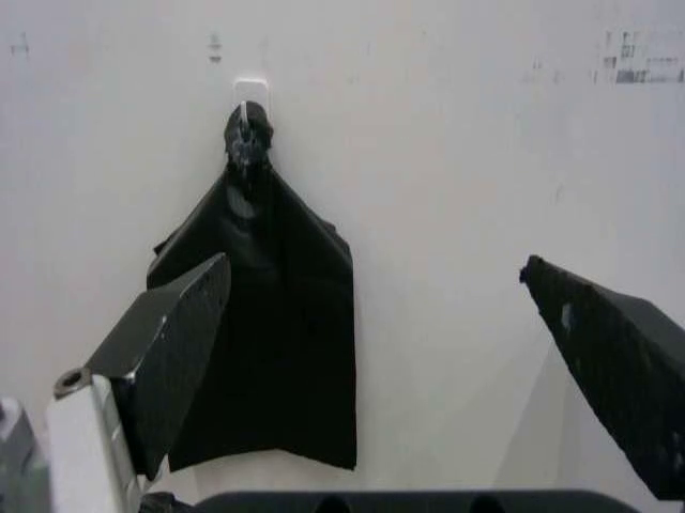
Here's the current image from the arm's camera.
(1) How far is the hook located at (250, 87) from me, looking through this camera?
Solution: 51.1cm
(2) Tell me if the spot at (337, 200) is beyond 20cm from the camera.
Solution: Yes
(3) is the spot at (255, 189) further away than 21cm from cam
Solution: Yes
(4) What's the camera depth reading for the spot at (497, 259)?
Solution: 54.0cm
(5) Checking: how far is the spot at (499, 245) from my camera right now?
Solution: 53.6cm
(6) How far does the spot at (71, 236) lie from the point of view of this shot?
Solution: 56.6cm
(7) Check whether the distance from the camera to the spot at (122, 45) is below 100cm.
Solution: Yes
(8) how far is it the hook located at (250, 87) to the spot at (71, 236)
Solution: 35.2cm
